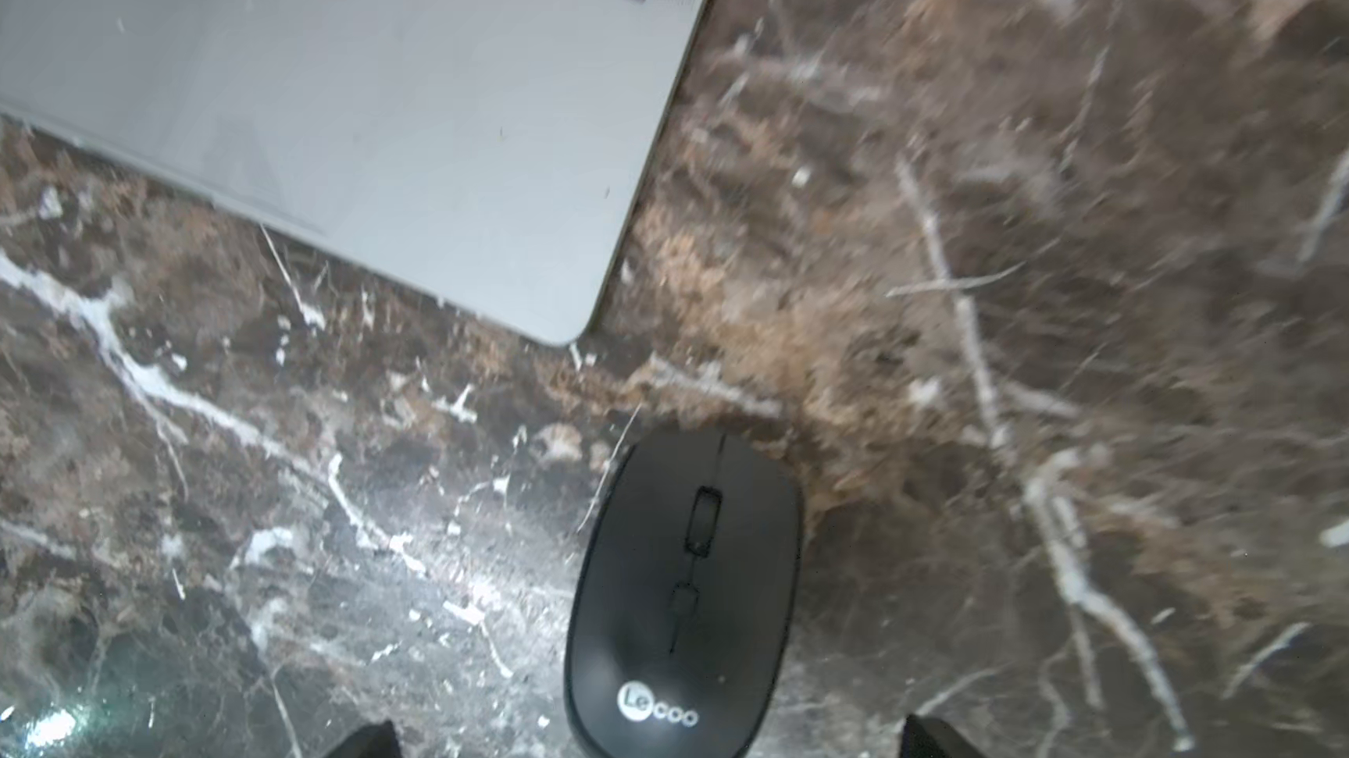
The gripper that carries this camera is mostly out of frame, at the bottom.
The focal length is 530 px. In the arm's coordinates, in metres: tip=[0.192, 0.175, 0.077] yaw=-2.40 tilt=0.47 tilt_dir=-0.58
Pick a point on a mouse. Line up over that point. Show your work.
Mouse: pixel (683, 611)
Where the gripper would land: (672, 659)
Error right in the picture ≈ 0.002 m
Error up in the picture ≈ 0.011 m
Picture right, in the arm's axes = (cos(yaw), sin(yaw)) = (cos(-2.40), sin(-2.40)) = (-0.737, -0.675)
Picture up, in the arm's axes = (-sin(yaw), cos(yaw)) = (0.675, -0.737)
Move = error right × picture right + error up × picture up = 0.002 × (-0.737, -0.675) + 0.011 × (0.675, -0.737) = (0.006, -0.009) m
Target = tip + move = (0.192, 0.175) + (0.006, -0.009) = (0.198, 0.166) m
Distance to move = √(0.006² + (-0.009)²) = 0.011 m
Lined up before moving (within 0.02 m)? 0.011 < 0.02, so yes
